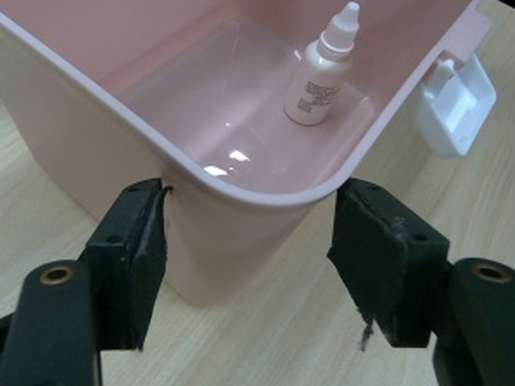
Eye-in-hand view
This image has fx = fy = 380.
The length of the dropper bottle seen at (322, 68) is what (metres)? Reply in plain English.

The object referred to as the dropper bottle seen at (322, 68) is roughly 0.083 metres long.

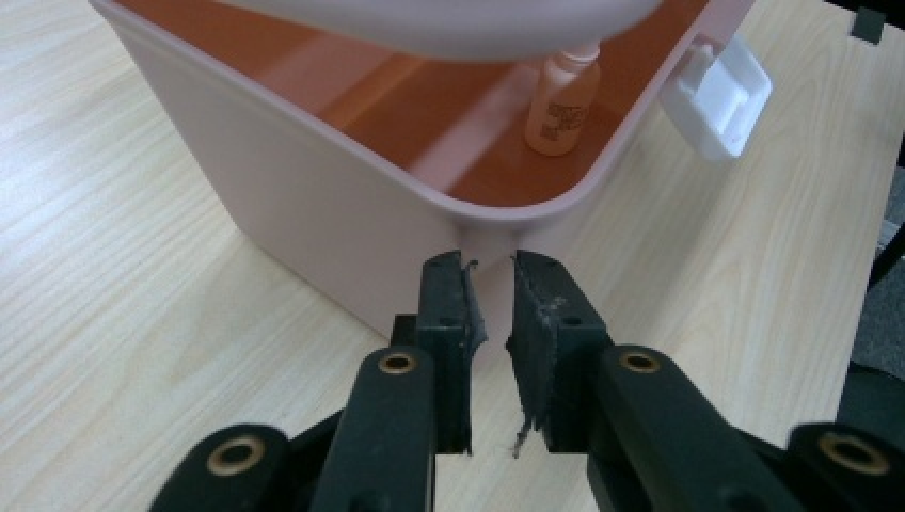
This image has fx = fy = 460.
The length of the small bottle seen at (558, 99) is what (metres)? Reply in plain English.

The object referred to as the small bottle seen at (558, 99) is roughly 0.061 metres long.

